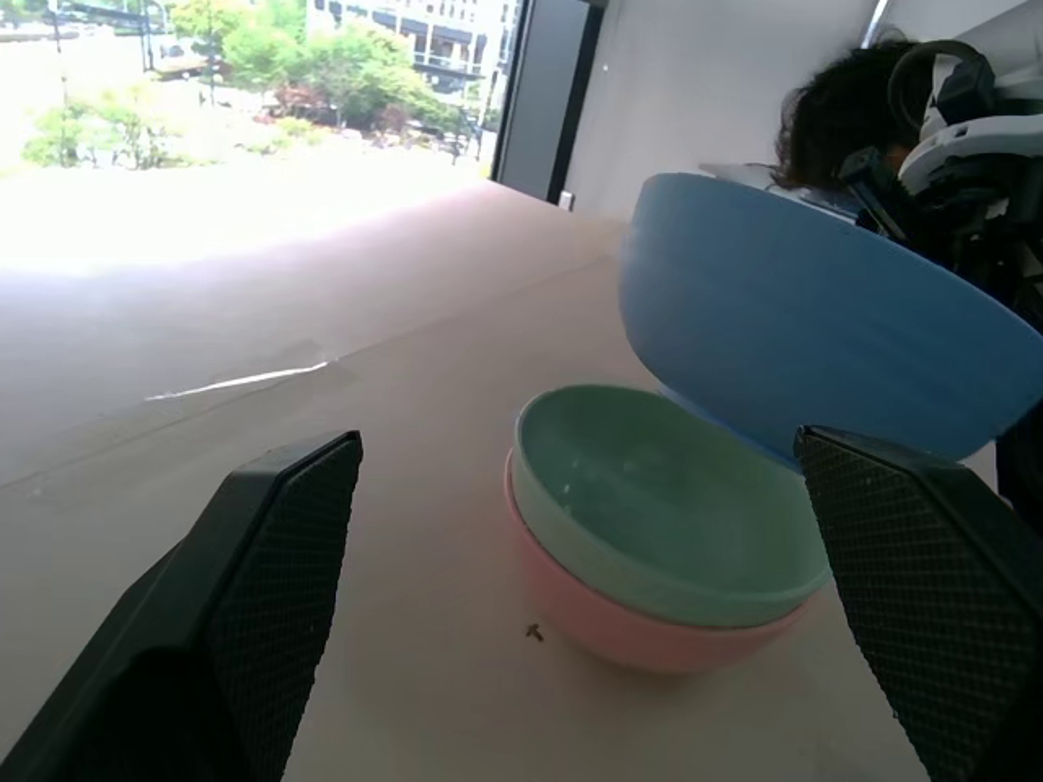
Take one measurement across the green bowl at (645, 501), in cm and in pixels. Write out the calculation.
Physical size ≈ 12.2 cm
Edge pixels: (516, 433), (813, 591)
Size in pixels = √((813 - 516)² + (591 - 433)²) = 336 px
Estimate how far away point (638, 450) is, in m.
0.314
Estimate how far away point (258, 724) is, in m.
0.065
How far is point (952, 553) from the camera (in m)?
0.066
